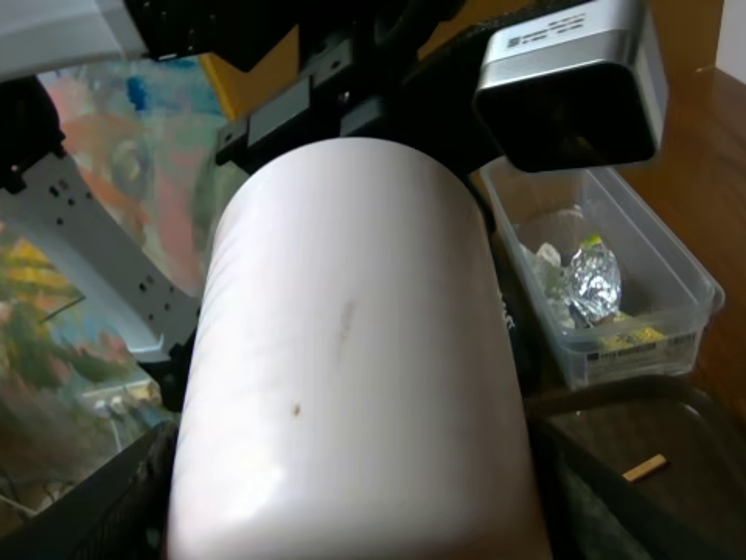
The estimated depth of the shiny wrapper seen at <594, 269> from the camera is 52.6 centimeters.
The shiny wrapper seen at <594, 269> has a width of 6.5 centimeters.
